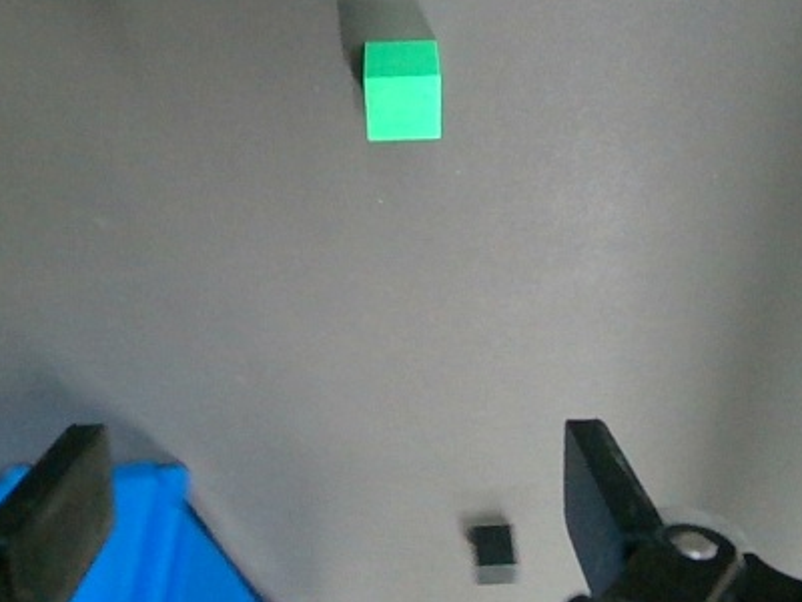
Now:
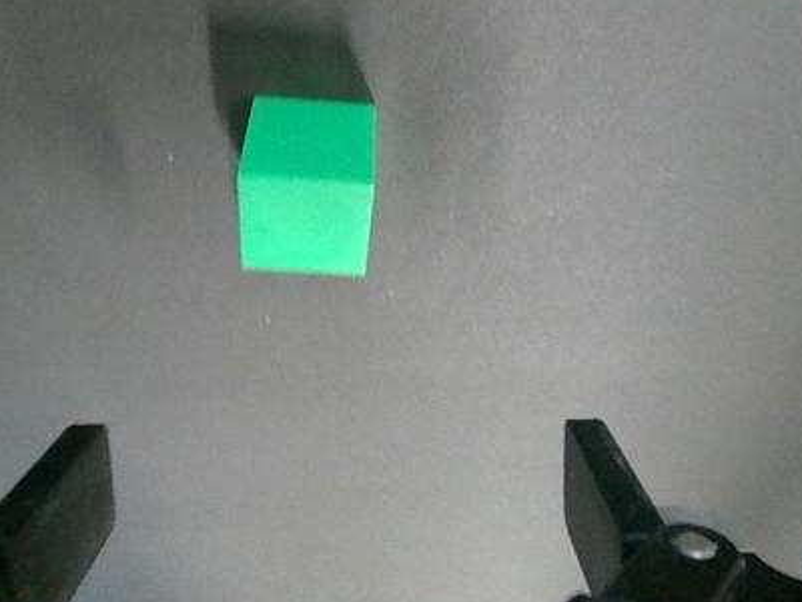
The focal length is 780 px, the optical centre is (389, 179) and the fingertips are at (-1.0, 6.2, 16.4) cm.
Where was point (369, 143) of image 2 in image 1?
[436, 59]
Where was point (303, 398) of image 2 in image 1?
[407, 262]
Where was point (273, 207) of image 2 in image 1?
[385, 96]
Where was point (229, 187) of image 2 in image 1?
[356, 99]
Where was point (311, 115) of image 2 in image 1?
[400, 48]
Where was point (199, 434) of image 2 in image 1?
[336, 301]
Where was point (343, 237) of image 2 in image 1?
[426, 113]
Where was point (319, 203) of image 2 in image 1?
[411, 92]
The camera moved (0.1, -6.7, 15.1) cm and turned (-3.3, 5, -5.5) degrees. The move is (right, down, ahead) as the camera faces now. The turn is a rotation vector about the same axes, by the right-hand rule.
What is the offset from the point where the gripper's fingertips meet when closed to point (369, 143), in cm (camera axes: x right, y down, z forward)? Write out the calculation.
Same point in image 1: (436, 59)
Lens distortion: small
Corrected for the turn = (436, 59) rotated by (3.3, -5, 5.5) degrees = (382, 15)
Shift in y = 15 − 143 = -128 px
Pixels from centre = 15 − 179 = -164 px
Depth = (focal length × move down − pixels from centre × move ahead) ÷ shift = (780 × (-6.7) − (-164) × 15.1) ÷ (-128) = (-5226 − (-2476.4)) ÷ (-128) = -2749.6 ÷ (-128) = 21.5 cm
Right of the camera = (x − centre x) × depth ÷ focal length = (369 − 389) × 21.5 ÷ 780 = -0.6 cm
Down from the camera = (y − centre y) × depth ÷ focal length = (143 − 179) × 21.5 ÷ 780 = -1.0 cm
Offset = (right, down, depth) − fingertips = (-0.6, -1.0, 21.5) − (-1.0, 6.2, 16.4) = (0.4, -7.2, 5.1) cm
Between the fingers? no
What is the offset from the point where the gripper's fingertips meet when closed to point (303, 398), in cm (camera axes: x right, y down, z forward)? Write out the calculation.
Same point in image 1: (407, 262)
Lens distortion: small
Corrected for the turn = (407, 262) rotated by (3.3, -5, 5.5) degrees = (333, 215)
Shift in y = 215 − 398 = -183 px
Pixels from centre = 215 − 179 = 36 px
Depth = (focal length × move down − pixels from centre × move ahead) ÷ shift = (780 × (-6.7) − 36 × 15.1) ÷ (-183) = (-5226 − 543.6) ÷ (-183) = -5769.6 ÷ (-183) = 31.5 cm
Right of the camera = (x − centre x) × depth ÷ focal length = (303 − 389) × 31.5 ÷ 780 = -3.5 cm
Down from the camera = (y − centre y) × depth ÷ focal length = (398 − 179) × 31.5 ÷ 780 = 8.8 cm
Offset = (right, down, depth) − fingertips = (-3.5, 8.8, 31.5) − (-1.0, 6.2, 16.4) = (-2.5, 2.6, 15.1) cm
Between the fingers? no
